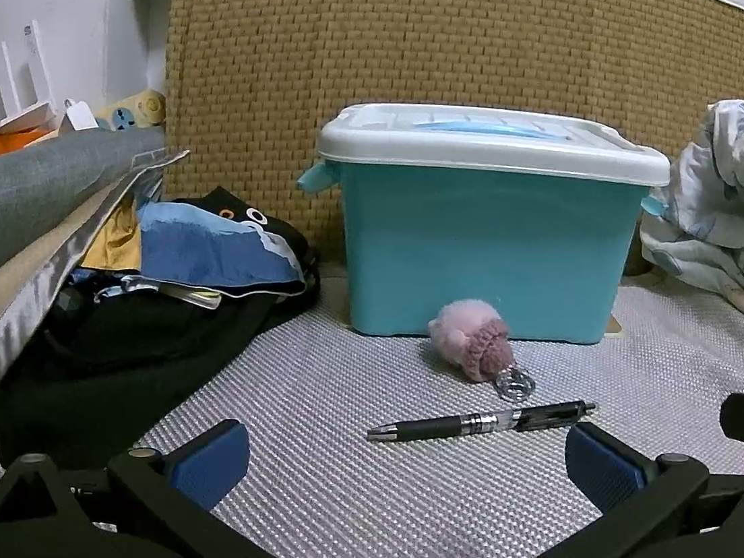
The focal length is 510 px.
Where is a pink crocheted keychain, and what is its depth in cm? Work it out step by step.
Pixel: (467, 333)
Edges: (443, 308), (529, 394)
Size in the image = sqrt((529 - 443)^2 + (394 - 308)^2) = 122 px
True size: about 8.4 cm
Distance from the camera = focal length * true size / size in the image = 510 * 8.4 / 122 = 35.1 cm
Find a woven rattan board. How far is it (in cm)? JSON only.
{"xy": [291, 32], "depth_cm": 52.7}
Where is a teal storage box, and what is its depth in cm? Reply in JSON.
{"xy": [508, 209], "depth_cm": 35.0}
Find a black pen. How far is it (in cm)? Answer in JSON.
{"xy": [497, 418], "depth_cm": 29.0}
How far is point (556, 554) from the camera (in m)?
0.06
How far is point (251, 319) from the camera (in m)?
0.38
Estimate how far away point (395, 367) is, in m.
0.36
